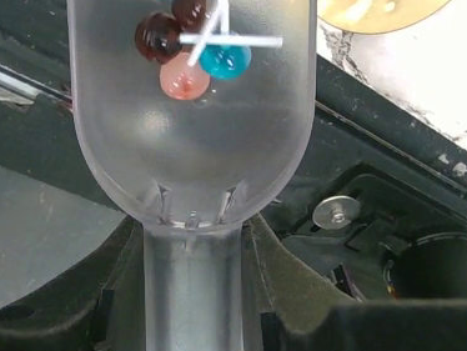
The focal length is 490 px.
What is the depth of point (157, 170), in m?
0.128
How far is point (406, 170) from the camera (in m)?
0.301
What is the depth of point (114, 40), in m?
0.126
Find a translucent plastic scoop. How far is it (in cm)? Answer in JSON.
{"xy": [189, 168], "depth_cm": 13.0}
